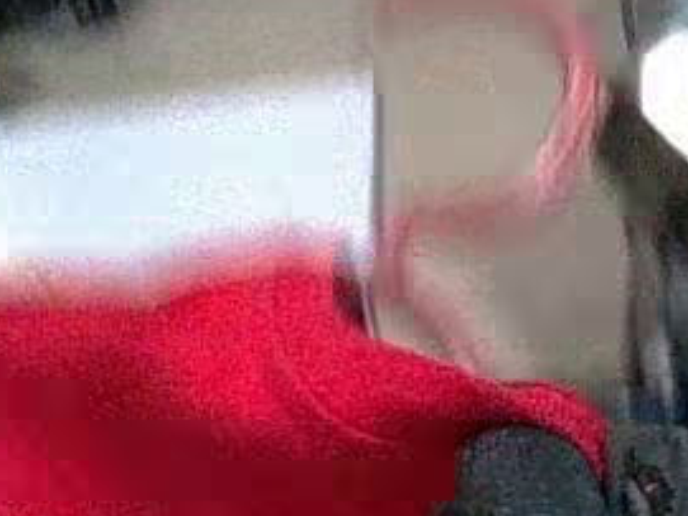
How far does the spot at pixel (366, 390) lie from the point of view of this shot, in mm? Answer: 104 millimetres.
What's the 3D distance the spot at pixel (366, 390) to the spot at pixel (382, 385), in mm? Answer: 2 millimetres.
Tell me the distance between the camera and the spot at pixel (458, 514). I need it in mm. Answer: 75 millimetres.
camera to the spot at pixel (394, 471) distance pls
I need it in mm. Answer: 105 millimetres.
Depth-wise, how much farther is the spot at pixel (371, 230) than the spot at pixel (300, 367), in mm? Answer: 477 millimetres.
please estimate depth for the spot at pixel (21, 496)
I need it in mm. Answer: 185 millimetres.
Is the spot at pixel (382, 385) nearer than 50 millimetres to the camera or not? Answer: No.
